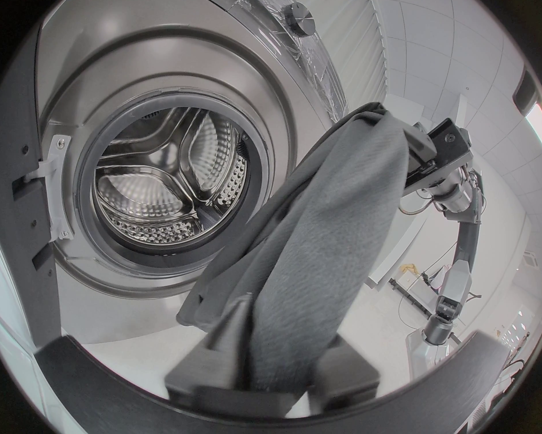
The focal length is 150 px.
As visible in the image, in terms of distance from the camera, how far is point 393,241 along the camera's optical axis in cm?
145.7

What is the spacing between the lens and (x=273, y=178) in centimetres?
30.8

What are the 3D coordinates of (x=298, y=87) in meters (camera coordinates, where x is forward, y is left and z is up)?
(0.193, -0.045, 0.211)

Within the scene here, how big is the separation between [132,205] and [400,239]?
6.923 ft

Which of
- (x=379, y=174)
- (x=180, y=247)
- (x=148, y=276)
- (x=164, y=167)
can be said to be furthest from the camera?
(x=164, y=167)

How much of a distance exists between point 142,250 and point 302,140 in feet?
1.291

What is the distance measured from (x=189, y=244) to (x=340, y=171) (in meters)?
0.349

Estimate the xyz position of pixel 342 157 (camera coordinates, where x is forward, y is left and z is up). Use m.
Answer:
(0.085, -0.045, 0.037)

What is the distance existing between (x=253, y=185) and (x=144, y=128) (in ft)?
1.086

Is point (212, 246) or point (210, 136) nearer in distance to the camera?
point (212, 246)

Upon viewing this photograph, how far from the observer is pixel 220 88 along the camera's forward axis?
0.141 m

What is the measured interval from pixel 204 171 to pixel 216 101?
0.383 meters

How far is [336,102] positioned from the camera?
26.5 cm

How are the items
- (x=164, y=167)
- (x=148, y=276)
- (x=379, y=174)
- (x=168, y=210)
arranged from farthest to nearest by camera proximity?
(x=168, y=210)
(x=164, y=167)
(x=148, y=276)
(x=379, y=174)

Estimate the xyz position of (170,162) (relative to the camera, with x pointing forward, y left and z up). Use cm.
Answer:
(37.5, 29.8, 16.2)

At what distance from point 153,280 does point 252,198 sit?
0.862 ft

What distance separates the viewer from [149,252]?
24.9cm

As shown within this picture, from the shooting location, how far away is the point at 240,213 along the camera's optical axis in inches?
13.62

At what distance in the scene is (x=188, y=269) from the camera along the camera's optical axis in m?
0.275

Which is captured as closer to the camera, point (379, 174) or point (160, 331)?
point (379, 174)

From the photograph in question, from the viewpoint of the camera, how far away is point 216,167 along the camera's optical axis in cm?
51.1

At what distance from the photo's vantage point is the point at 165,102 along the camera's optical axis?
4.30 inches
